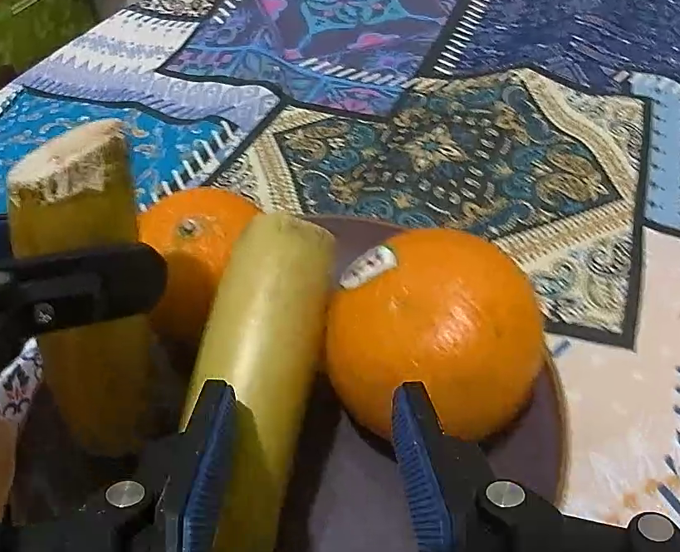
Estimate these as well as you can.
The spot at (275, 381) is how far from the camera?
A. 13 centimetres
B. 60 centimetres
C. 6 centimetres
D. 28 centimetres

A

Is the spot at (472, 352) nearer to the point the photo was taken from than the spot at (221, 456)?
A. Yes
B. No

B

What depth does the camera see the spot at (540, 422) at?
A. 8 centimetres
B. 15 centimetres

B

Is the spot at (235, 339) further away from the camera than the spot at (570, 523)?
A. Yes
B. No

A

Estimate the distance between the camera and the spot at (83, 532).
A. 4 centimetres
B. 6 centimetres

B

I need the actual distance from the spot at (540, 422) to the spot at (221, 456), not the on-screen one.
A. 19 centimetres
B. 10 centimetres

B

